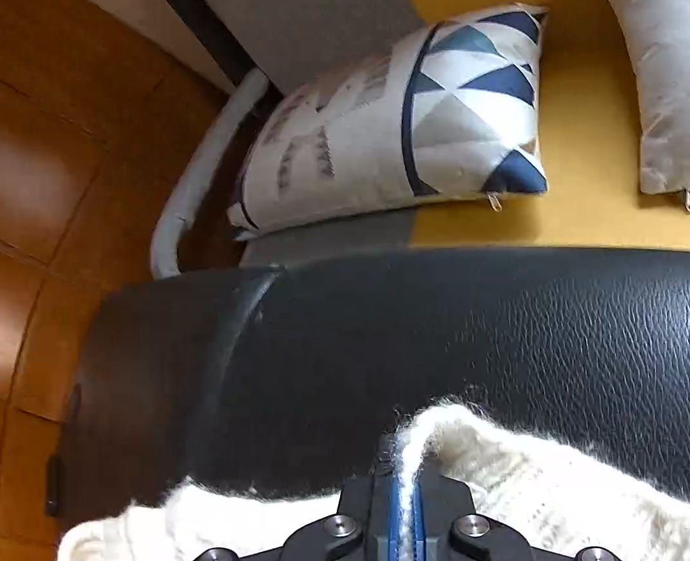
Is the black leather near (598,352) located more distant from the camera compared to the triangle-patterned cushion near (403,119)? (yes/no)
=> No
What's the camera's distance to point (592,423) in m? Round it. Digits only.
=> 0.09
Tell me the distance between the camera and point (99,293). Measure in m. Round it. Digits only.
=> 0.96
Quick one: depth of point (670,387) in m? Round it. Digits only.
=> 0.08
Find the distance between point (363,471) and the camera. Measure in m. Round it. Digits only.
=> 0.14
How far off is point (158,78) from whoever took this picture in m? Round it. Digits only.
=> 1.07
